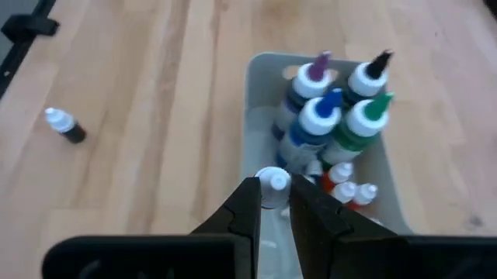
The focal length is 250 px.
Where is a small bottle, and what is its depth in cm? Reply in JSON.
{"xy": [60, 120], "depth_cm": 23.1}
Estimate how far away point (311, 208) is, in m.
0.07
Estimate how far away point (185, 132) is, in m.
0.28
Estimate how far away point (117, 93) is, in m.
0.29
